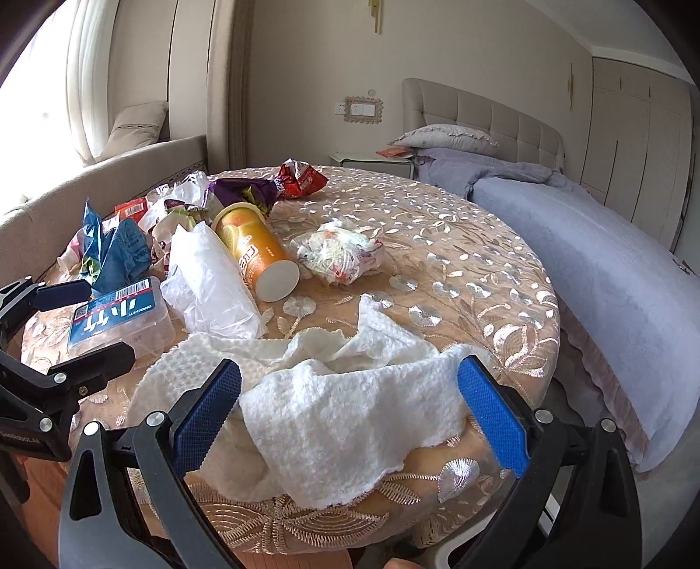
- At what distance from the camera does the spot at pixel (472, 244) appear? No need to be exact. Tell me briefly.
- From where the picture was taken, the spot at pixel (472, 244) is about 30 cm away.
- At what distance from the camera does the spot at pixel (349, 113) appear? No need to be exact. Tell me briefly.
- From where the picture was taken, the spot at pixel (349, 113) is about 157 cm away.
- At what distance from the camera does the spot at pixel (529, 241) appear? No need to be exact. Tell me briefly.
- From where the picture was taken, the spot at pixel (529, 241) is about 78 cm away.
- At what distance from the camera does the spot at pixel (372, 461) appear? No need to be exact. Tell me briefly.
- From where the picture was taken, the spot at pixel (372, 461) is about 9 cm away.
